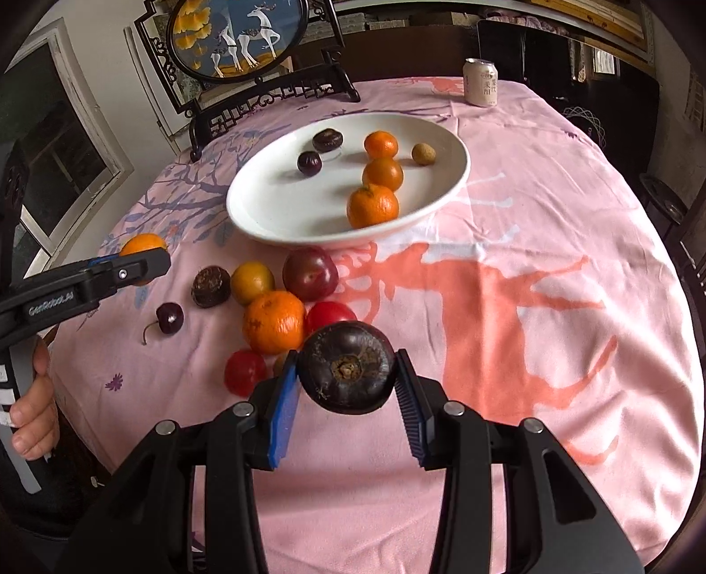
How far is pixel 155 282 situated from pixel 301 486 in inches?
10.72

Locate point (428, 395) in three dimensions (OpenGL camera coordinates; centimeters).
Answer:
(2.5, -3.6, -8.4)

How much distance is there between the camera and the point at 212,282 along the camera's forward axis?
21.2 centimetres

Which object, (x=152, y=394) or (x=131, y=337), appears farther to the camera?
(x=131, y=337)

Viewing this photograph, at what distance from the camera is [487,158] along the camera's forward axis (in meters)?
0.267

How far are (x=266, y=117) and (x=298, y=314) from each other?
561 millimetres

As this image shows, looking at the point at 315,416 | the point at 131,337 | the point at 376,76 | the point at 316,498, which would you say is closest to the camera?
the point at 316,498

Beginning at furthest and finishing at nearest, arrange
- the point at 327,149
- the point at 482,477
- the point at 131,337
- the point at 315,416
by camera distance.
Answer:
the point at 327,149, the point at 131,337, the point at 315,416, the point at 482,477

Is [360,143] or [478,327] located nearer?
[478,327]

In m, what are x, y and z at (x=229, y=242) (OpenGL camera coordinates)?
(-0.132, 0.048, -0.270)

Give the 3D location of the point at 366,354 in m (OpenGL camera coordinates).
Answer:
(0.005, -0.027, -0.106)

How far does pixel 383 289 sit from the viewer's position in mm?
196

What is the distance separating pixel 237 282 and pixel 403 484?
0.173m

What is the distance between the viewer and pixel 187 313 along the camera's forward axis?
22.3 cm

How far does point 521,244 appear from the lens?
19.1cm

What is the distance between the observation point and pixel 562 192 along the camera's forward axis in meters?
0.212

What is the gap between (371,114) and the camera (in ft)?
1.056

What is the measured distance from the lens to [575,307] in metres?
0.145

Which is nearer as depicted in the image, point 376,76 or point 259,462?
point 259,462

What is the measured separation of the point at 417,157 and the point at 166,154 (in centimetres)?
152.4

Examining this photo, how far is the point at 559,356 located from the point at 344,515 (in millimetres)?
158

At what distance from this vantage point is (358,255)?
0.724 ft

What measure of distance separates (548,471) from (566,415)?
10.4cm
